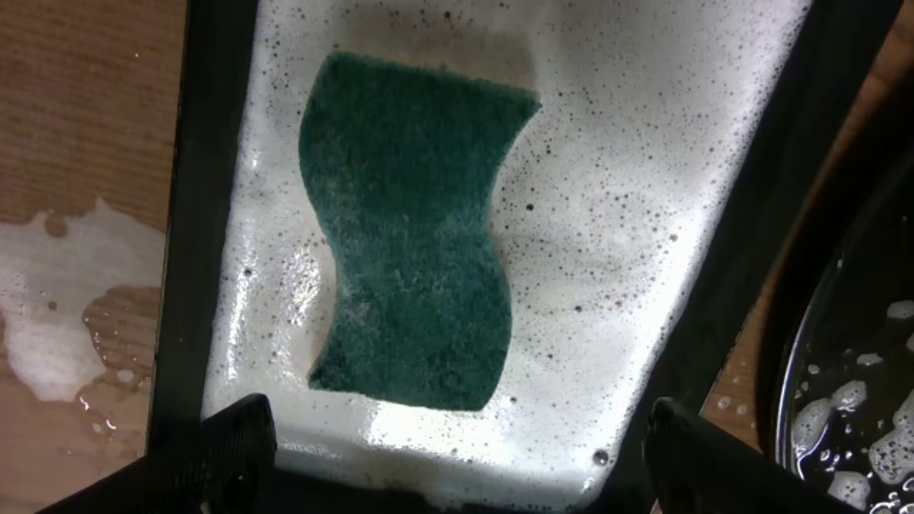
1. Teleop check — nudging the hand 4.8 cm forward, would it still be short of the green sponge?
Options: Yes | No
Yes
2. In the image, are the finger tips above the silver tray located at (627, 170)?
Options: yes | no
no
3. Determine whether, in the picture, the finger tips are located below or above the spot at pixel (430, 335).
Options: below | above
below
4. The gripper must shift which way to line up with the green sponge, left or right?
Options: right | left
left
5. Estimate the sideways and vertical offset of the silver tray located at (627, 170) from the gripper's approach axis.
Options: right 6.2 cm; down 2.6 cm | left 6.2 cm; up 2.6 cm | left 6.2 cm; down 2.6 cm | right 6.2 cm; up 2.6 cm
right 6.2 cm; up 2.6 cm
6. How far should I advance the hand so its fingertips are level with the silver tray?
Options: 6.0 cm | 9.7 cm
9.7 cm
